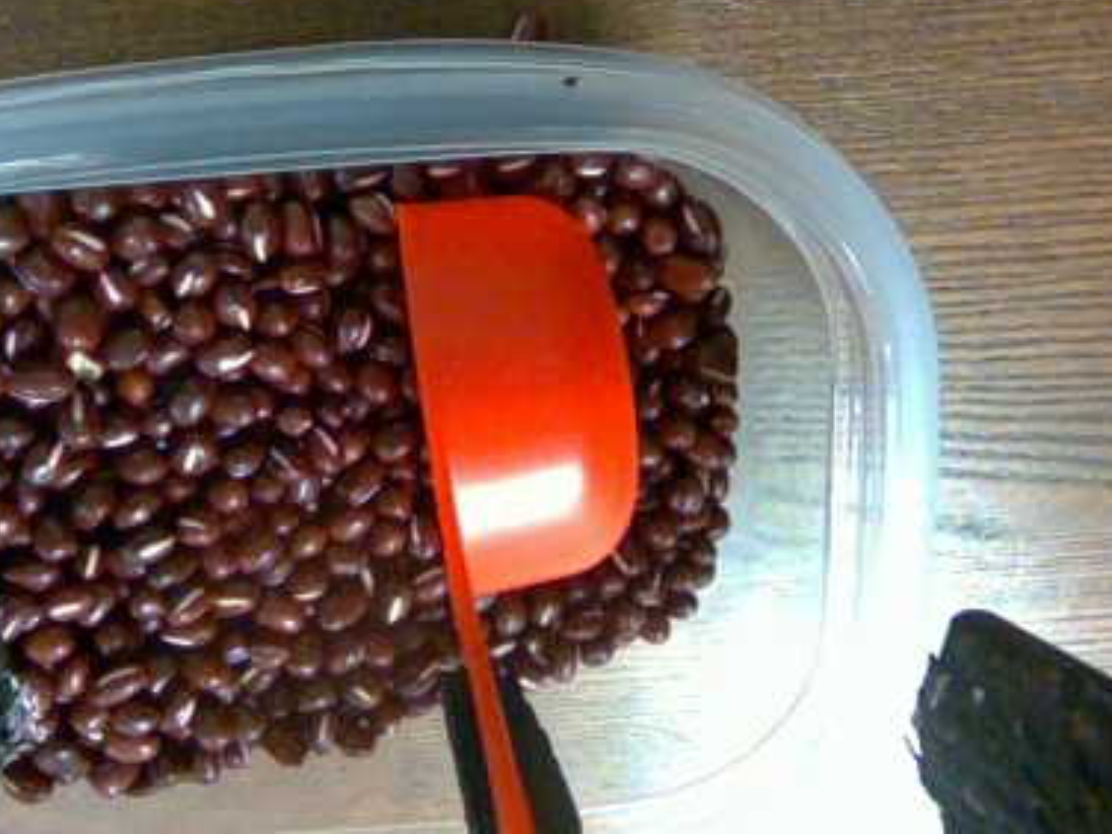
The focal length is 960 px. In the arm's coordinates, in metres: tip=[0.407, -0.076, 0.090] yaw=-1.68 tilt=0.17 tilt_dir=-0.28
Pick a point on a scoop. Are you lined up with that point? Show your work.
Scoop: pixel (524, 377)
Going straight down, the gripper lands at: (472, 496)
Gap right in the picture ≈ 0.007 m
Gap up in the picture ≈ 0.016 m
Picture right, in the arm's axes = (cos(yaw), sin(yaw)) = (cos(-1.68), sin(-1.68)) = (-0.109, -0.994)
Picture up, in the arm's axes = (-sin(yaw), cos(yaw)) = (0.994, -0.109)
Move = gap right * picture right + gap up * picture up = 0.007 * (-0.109, -0.994) + 0.016 * (0.994, -0.109) = (0.015, -0.009) m
New position = tip + move = (0.407, -0.076) + (0.015, -0.009) = (0.422, -0.085) m
Length of the move = sqrt(0.015^2 + (-0.009)^2) = 0.017 m
Lined up (within 0.02 m)? 0.017 < 0.02, so yes
